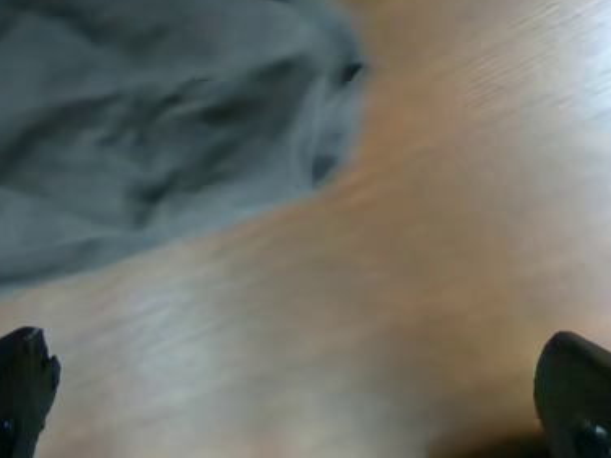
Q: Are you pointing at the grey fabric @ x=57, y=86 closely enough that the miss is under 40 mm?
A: no
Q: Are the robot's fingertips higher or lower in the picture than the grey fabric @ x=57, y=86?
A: lower
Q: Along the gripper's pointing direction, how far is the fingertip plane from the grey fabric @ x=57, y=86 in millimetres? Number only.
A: 123
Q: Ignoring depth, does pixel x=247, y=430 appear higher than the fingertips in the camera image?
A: no
